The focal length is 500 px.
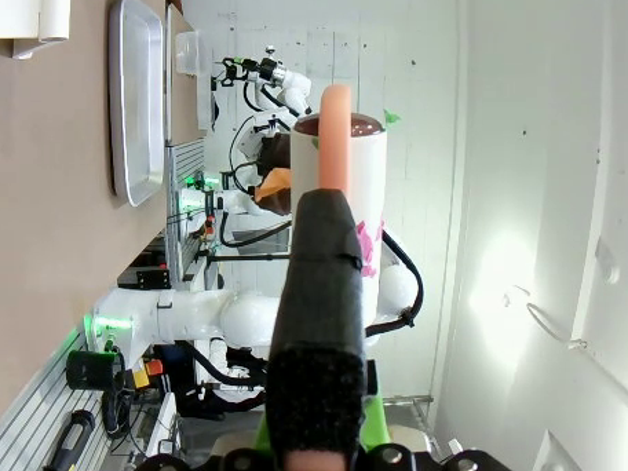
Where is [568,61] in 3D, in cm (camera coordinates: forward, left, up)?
(232.5, -136.3, 92.1)

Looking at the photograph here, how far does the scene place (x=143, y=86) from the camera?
3.031ft

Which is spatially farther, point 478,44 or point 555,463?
point 478,44

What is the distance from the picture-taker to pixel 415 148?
385.6 cm

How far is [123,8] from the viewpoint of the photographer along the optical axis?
67.3 cm

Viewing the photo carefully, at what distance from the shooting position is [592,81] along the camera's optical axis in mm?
2130

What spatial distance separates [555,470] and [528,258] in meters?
1.265

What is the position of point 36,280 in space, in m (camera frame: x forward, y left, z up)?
(0.482, 0.299, -0.049)

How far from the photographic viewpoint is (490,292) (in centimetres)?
336.2

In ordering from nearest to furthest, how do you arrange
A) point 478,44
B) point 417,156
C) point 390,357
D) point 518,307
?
point 518,307 → point 478,44 → point 417,156 → point 390,357

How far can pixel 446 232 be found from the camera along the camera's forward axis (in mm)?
3985

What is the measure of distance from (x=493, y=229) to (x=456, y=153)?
81.9 centimetres

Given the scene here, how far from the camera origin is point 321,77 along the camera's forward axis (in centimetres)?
372.6

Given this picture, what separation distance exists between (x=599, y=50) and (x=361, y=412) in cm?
256.2

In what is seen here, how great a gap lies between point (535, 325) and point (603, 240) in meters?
0.804

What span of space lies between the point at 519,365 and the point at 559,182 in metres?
1.162

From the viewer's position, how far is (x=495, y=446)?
308.9cm

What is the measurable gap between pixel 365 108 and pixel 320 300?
151.36 inches

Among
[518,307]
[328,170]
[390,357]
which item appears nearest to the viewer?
[328,170]

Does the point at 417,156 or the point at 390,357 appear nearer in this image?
the point at 417,156

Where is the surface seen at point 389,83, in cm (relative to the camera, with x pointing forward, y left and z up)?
(375.6, -59.3, 118.2)

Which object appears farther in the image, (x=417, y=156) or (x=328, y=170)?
(x=417, y=156)

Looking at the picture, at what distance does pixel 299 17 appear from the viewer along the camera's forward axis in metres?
3.613
